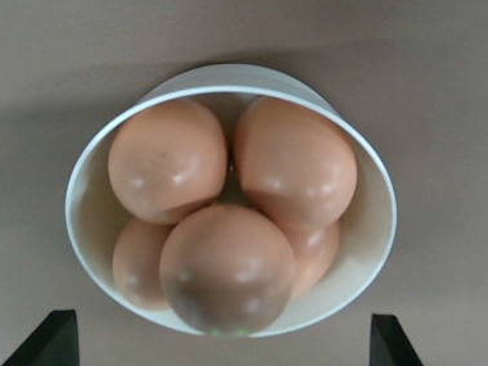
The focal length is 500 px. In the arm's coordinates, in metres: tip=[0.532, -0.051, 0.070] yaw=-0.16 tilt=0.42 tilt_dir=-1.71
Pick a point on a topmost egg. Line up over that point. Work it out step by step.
Topmost egg: pixel (227, 267)
Where the gripper would land: (228, 323)
Offset right in the image ≈ 0.001 m
Offset up in the image ≈ 0.019 m
Image right, in the arm's axes = (cos(yaw), sin(yaw)) = (cos(-0.16), sin(-0.16)) = (0.987, -0.159)
Image up, in the arm's axes = (-sin(yaw), cos(yaw)) = (0.159, 0.987)
Move = offset right × image right + offset up × image up = 0.001 × (0.987, -0.159) + 0.019 × (0.159, 0.987) = (0.004, 0.019) m
Target = tip + move = (0.532, -0.051) + (0.004, 0.019) = (0.536, -0.032) m
Length of the move = √(0.004² + 0.019²) = 0.019 m
Lined up before the move (within 0.02 m)? 0.019 < 0.02, so yes
